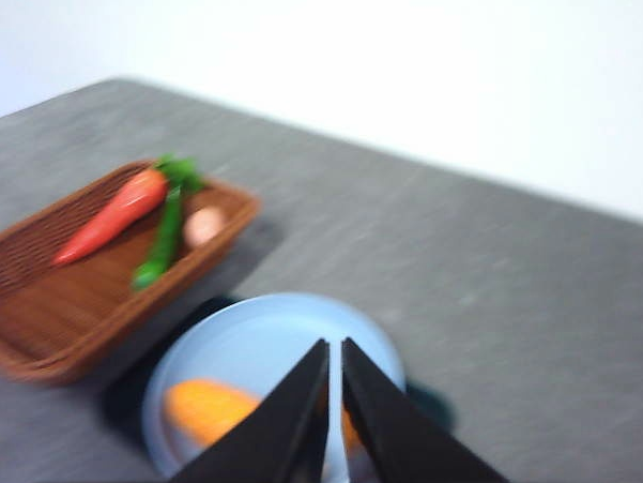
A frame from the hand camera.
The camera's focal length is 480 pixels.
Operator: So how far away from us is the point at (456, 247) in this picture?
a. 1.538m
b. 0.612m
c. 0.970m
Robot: b
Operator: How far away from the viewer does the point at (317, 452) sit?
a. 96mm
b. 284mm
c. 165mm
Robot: a
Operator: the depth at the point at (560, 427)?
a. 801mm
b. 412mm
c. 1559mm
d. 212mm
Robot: b
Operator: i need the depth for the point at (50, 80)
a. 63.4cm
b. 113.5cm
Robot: b
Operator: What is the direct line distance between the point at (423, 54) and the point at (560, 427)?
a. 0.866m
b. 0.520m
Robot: b
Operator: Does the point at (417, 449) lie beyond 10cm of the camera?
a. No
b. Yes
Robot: a
